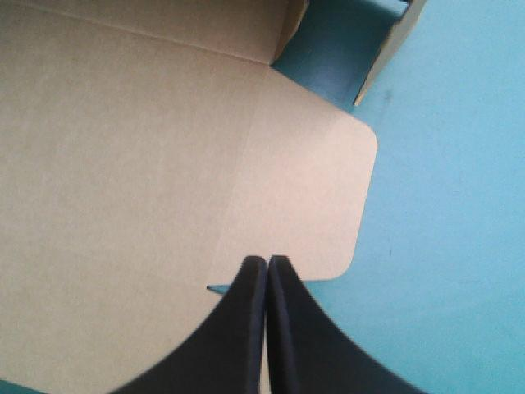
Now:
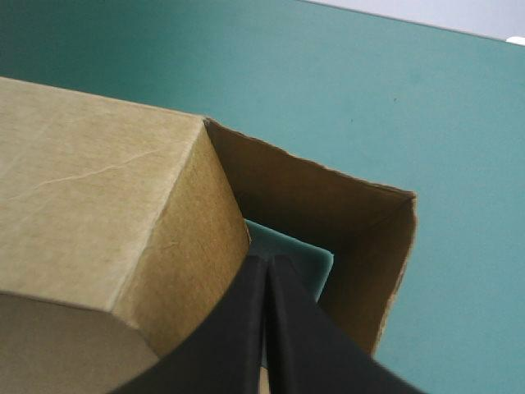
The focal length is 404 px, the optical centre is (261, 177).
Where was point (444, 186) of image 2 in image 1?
out of view
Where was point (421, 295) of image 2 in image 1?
[521, 56]
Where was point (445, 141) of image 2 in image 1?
out of view
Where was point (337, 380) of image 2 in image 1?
on the gripper
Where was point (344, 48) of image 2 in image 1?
out of view
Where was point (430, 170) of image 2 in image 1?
out of view
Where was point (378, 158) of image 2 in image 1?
out of view
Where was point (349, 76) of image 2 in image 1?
out of view
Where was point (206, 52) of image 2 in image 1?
out of view
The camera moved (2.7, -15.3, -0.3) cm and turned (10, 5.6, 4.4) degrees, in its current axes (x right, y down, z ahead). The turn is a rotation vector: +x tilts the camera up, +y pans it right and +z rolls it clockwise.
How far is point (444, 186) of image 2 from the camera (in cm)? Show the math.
Match in image 1: out of view, so can't triangulate
Depth by eye ≈ 39.0 cm
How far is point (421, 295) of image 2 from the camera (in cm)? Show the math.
Match in image 1: (521, 56)
Lens distortion: small
Without the rotation = (521, 56) rotated by (-10, -5.6, -4.4) degrees = (453, 118)
Parallax in y = 118 − 295 = -177 px
Pixels from centre = 118 − 177 = -59 px
Depth = (focal length × move down − pixels from centre × move ahead) ÷ parallax = (404 × (-15.3) − (-59) × (-0.3)) ÷ (-177) = (-6181.2 − 17.7) ÷ (-177) = -6198.9 ÷ (-177) = 35.0 cm
